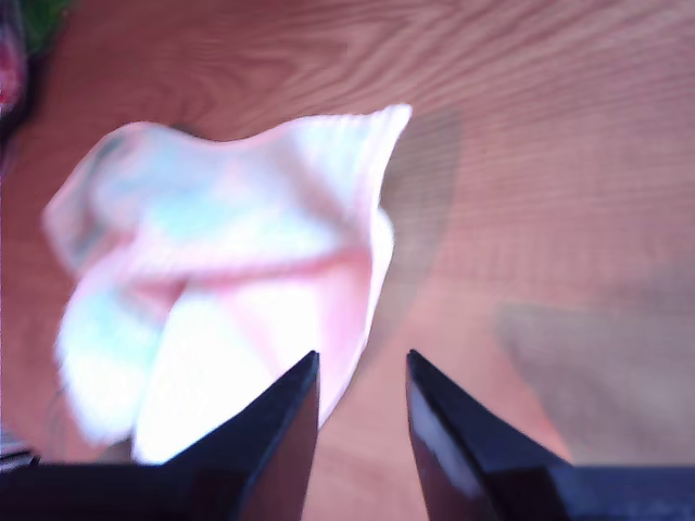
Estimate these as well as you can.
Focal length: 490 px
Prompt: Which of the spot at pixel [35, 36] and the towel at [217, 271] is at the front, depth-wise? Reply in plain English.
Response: Comparing how far the spot at pixel [35, 36] and the towel at [217, 271] are from the camera, the nearer is the towel at [217, 271].

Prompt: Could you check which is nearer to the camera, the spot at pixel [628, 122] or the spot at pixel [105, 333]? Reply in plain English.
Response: Between the spot at pixel [628, 122] and the spot at pixel [105, 333], the lens is nearest to the spot at pixel [628, 122].

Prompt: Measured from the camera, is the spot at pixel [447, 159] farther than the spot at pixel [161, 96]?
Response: No.

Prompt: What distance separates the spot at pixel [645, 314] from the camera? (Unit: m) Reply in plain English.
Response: The camera is separated from the spot at pixel [645, 314] by 0.14 m.

